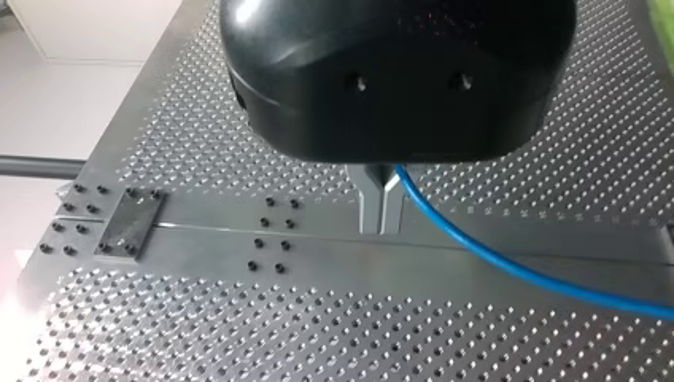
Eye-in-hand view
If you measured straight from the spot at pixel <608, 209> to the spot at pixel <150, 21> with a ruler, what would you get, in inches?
About 66.2 inches, straight-line.
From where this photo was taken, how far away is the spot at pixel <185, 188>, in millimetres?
Close to 598 millimetres.
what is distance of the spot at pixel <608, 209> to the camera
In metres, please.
Roughly 0.554 metres from the viewpoint.
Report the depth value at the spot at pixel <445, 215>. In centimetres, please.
Maybe 55.7 centimetres.
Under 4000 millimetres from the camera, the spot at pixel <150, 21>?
yes
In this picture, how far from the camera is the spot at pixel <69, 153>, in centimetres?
Somewhere near 165.4 centimetres.
